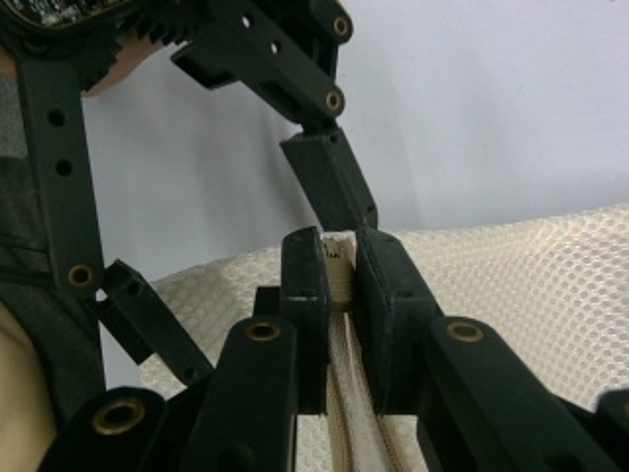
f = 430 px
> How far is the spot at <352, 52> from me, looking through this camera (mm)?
209 millimetres
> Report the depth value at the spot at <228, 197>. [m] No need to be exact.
0.19 metres
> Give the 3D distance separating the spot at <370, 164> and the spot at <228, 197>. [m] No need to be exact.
0.07 metres
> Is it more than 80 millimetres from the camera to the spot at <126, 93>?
Yes
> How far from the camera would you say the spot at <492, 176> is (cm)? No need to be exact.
20 centimetres
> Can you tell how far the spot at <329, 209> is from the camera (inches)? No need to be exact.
6 inches
